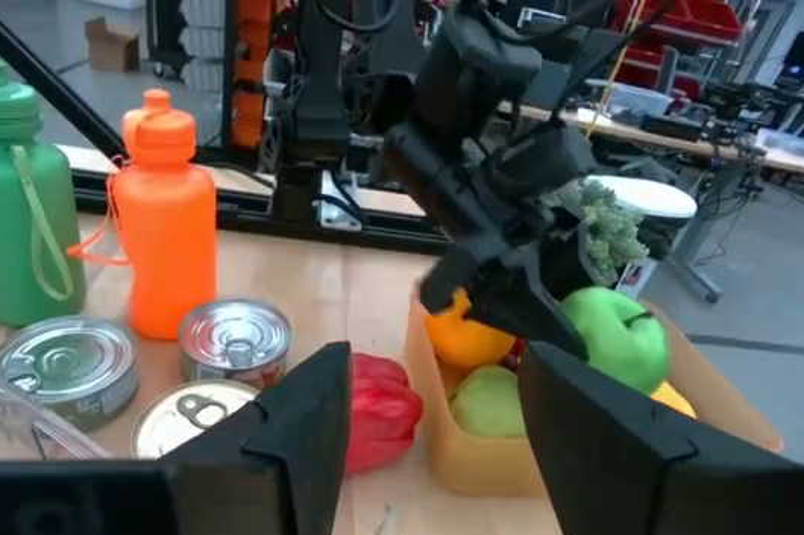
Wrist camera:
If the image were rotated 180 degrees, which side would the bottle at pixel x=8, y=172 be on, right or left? right
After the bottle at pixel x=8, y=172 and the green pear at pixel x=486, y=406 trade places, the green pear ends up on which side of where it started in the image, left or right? left
